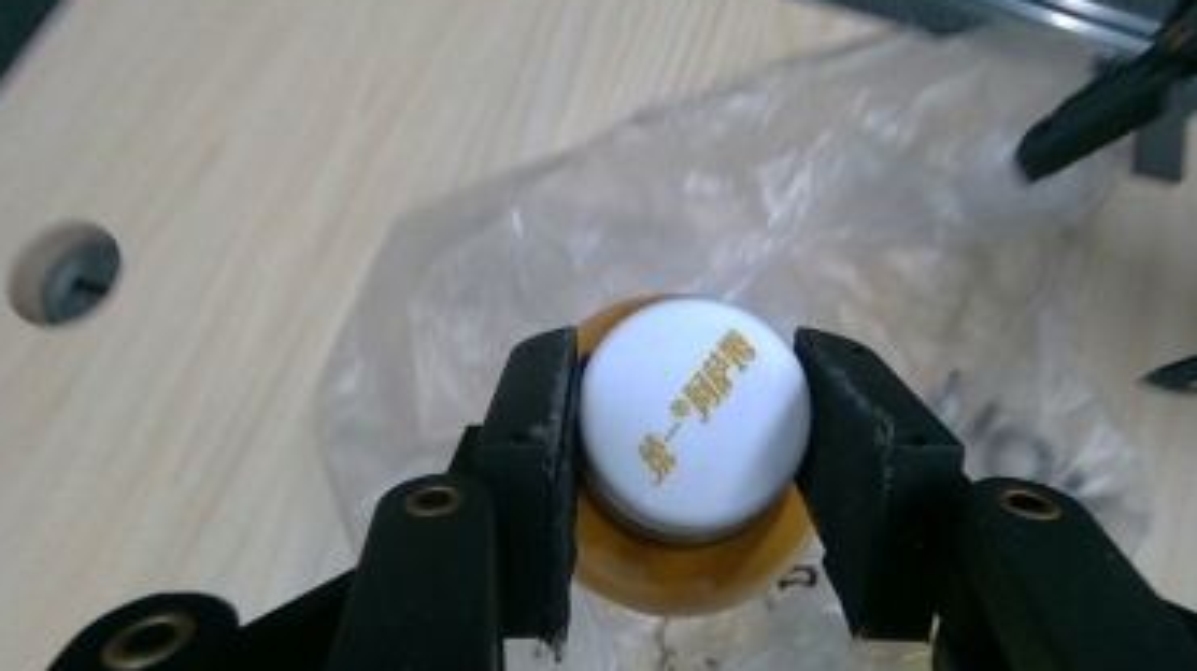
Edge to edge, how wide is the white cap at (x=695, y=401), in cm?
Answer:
3.0
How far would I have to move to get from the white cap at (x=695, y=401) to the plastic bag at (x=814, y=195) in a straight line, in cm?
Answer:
23.7
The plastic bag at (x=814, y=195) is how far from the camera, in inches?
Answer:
12.0
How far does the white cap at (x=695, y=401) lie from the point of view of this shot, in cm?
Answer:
9.1
